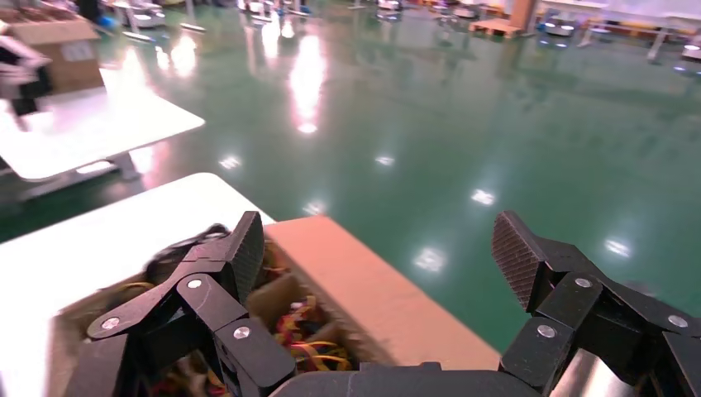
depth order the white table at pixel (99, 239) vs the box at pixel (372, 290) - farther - the white table
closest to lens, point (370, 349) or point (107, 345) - point (107, 345)
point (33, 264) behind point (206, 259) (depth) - 25.5 in
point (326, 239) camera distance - 21.7 in
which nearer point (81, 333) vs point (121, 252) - point (81, 333)
